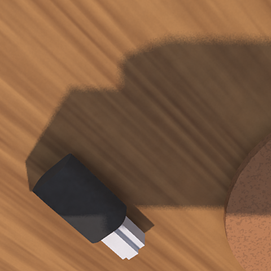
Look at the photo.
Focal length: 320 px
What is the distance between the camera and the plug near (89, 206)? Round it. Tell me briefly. Roughly 0.11 metres from the viewpoint.
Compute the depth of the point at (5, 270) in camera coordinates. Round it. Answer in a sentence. It's roughly 0.15 metres from the lens.
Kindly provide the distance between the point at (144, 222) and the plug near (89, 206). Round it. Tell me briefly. About 0.03 metres, straight-line.
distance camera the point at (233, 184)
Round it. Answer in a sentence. That's 0.12 metres.
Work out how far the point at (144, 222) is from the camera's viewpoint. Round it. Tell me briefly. About 0.13 metres.
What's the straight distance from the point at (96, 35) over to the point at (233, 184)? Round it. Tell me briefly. Estimated: 0.07 metres.
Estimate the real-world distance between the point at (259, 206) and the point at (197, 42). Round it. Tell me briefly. About 0.07 metres apart.
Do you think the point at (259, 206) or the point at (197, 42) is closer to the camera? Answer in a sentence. The point at (197, 42) is closer.
